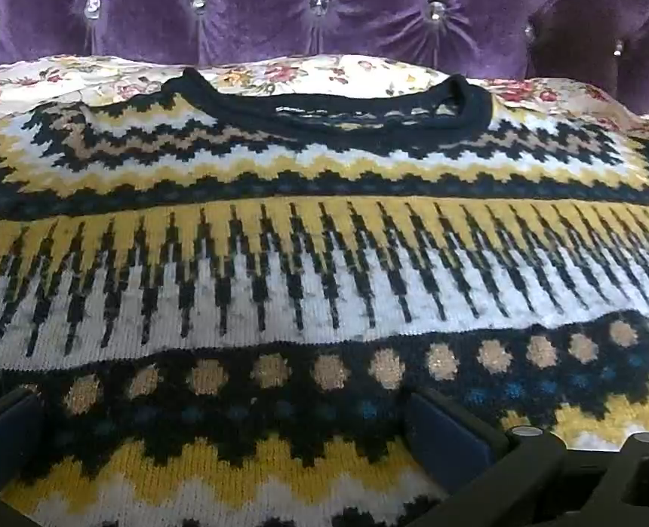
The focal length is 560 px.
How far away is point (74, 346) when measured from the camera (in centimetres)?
14.2

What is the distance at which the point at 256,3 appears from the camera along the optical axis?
402 mm

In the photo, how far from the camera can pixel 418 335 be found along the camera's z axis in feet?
0.53

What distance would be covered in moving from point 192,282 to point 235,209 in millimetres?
46

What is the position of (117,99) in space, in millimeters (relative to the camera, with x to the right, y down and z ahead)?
(-118, -96, 302)

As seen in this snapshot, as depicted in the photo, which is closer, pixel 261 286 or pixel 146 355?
pixel 146 355

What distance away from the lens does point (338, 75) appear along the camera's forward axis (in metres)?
0.35

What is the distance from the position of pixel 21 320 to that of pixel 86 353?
0.084 feet

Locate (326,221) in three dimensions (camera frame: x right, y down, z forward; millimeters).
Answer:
(1, -16, 209)

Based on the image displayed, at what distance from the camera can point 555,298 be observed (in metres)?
0.18

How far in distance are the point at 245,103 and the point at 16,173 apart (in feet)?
0.43

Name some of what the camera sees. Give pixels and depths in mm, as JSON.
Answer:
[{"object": "knitted sweater", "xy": [231, 250], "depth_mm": 187}]

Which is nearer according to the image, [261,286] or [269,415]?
[269,415]

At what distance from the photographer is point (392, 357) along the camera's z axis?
154 millimetres

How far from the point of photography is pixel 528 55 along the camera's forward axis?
0.42m

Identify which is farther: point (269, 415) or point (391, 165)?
point (391, 165)

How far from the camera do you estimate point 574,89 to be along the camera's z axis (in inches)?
15.64

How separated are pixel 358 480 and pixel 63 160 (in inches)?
7.56
